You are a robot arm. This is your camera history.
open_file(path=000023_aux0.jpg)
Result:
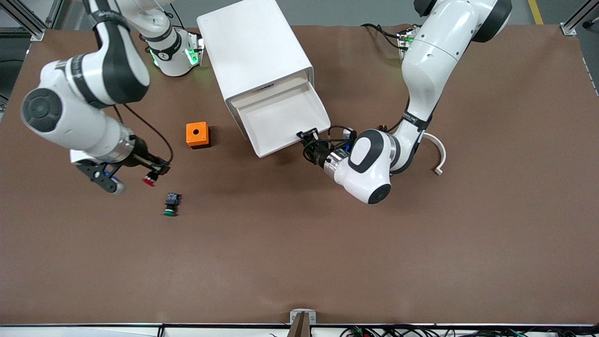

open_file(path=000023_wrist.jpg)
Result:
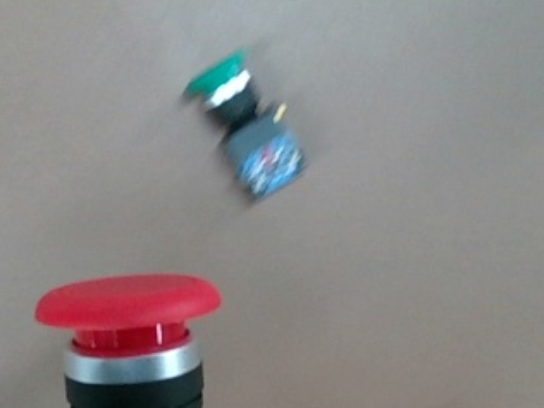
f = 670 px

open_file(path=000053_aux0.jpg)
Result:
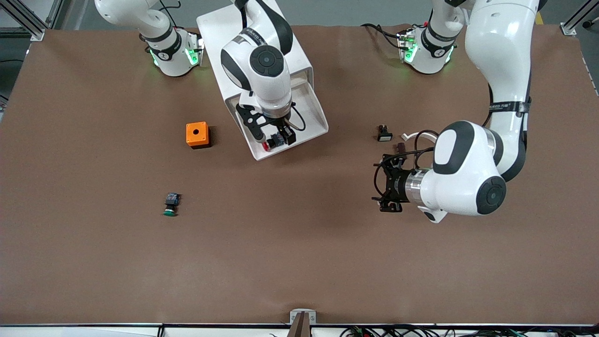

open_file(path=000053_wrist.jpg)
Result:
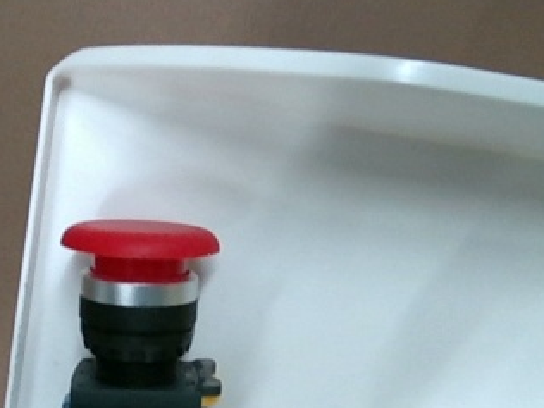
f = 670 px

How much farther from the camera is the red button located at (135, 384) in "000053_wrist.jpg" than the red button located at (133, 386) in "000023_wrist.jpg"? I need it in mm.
29 mm.
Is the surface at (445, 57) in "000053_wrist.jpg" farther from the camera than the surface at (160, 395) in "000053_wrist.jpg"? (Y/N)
Y.
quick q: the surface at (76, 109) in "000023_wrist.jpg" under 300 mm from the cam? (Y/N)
N.
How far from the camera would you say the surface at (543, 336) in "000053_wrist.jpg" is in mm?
202 mm.
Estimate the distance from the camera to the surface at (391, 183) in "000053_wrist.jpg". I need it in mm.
188 mm.
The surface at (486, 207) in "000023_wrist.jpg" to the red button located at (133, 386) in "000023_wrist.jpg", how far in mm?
347 mm.
